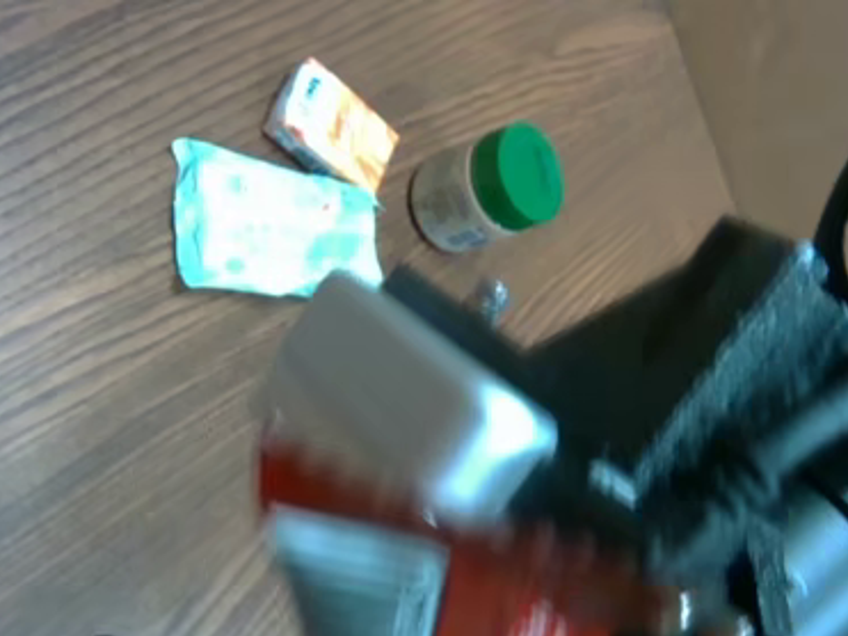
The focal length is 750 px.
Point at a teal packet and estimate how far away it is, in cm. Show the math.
Pixel: (273, 225)
Edges: (175, 211), (373, 230)
Size in the image = √((373 - 175)² + (230 - 211)²) = 199 px
Physical size ≈ 11.3 cm
Distance = focal length · physical size / size in the image = 750 · 11.3 / 199 = 42.6 cm
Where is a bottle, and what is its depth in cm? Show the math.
Pixel: (485, 193)
Edges: (414, 218), (556, 161)
Size in the image = √((556 - 414)² + (218 - 161)²) = 153 px
Physical size ≈ 10.1 cm
Distance = focal length · physical size / size in the image = 750 · 10.1 / 153 = 49.5 cm
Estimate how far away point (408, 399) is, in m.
0.08
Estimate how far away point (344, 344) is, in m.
0.09
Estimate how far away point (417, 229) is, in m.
0.52
